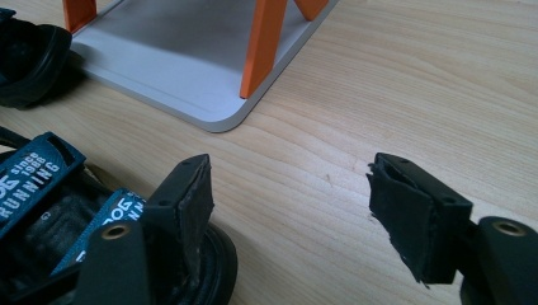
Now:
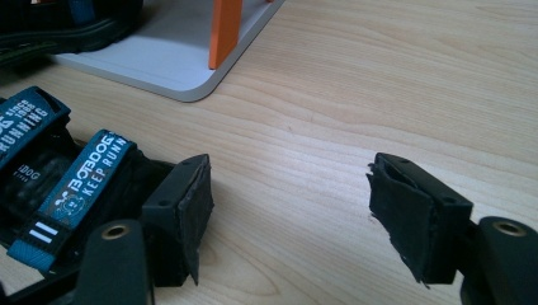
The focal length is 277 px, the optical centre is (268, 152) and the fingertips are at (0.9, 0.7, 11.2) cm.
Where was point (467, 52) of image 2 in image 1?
out of view
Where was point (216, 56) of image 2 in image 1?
[249, 84]
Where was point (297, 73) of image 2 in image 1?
[338, 108]
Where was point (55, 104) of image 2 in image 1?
[68, 155]
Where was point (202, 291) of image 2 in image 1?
out of view
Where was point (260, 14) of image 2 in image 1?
[299, 34]
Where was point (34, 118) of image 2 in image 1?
[43, 175]
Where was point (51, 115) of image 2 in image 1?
[63, 169]
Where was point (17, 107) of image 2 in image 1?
[24, 162]
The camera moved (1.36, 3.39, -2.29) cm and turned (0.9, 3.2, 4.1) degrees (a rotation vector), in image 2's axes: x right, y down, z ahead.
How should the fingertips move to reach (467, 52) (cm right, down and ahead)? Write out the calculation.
Match in image 1: out of view, so can't triangulate
Estimated depth ~ 22.1 cm
Right of the camera ~ 16.1 cm
Down from the camera ~ -8.0 cm
Offset = (right, down, depth) - fingertips = (16.1, -8.0, 22.1) - (0.9, 0.7, 11.2) = (15.2, -8.7, 10.9) cm
Would closing now pinch that exact spot? no
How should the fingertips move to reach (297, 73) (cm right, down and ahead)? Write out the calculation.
Match in image 1: (338, 108)
Lens distortion: small
Without the rotation = (338, 108) rotated by (-0.9, -3.2, -4.1) degrees = (319, 109)
Disparity in y = 109 - 73 = 36 px
Pixels from centre = 109 - 152 = -43 px
Depth = (focal length * move down - pixels from centre * move ahead) / disparity = (277 * 3.39 - (-43) * (-2.29)) / 36 = (939.03 - 98.47) / 36 = 840.56 / 36 = 23.3 cm
Right of the camera = (x - centre x) * depth / focal length = (297 - 268) * 23.3 / 277 = 2.4 cm
Down from the camera = (y - centre y) * depth / focal length = (73 - 152) * 23.3 / 277 = -6.6 cm
Offset = (right, down, depth) - fingertips = (2.4, -6.6, 23.3) - (0.9, 0.7, 11.2) = (1.5, -7.3, 12.1) cm
Would closing now pinch that exact spot? no
